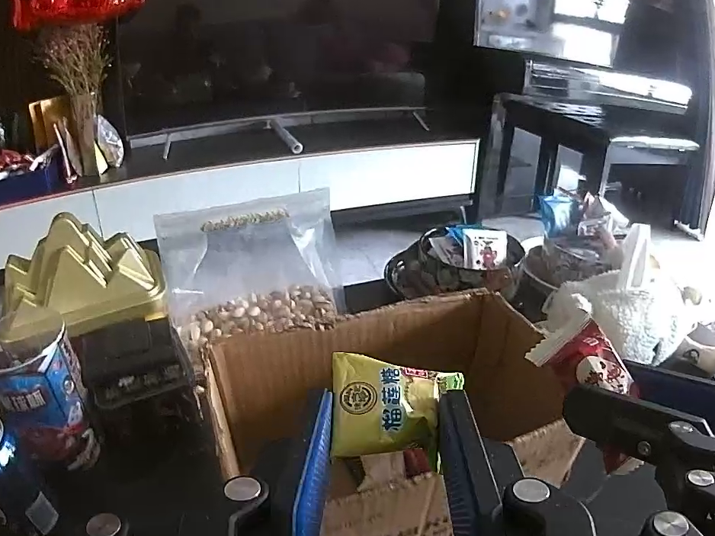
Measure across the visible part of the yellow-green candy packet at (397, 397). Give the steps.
True size ≈ 2.3 cm
Edges: (396, 451), (398, 366)
Size in the image = √((398 − 396)² + (451 − 366)²) = 85 px
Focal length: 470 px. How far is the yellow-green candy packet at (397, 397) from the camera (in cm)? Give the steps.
Distance from the camera = focal length × true size ÷ size in the image = 470 × 2.3 ÷ 85 = 12.7 cm
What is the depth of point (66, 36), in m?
1.037
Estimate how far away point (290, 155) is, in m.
1.381
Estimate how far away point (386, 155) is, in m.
1.498
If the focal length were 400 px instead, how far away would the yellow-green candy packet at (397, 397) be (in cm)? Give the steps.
Distance from the camera = focal length × true size ÷ size in the image = 400 × 2.3 ÷ 85 = 10.8 cm
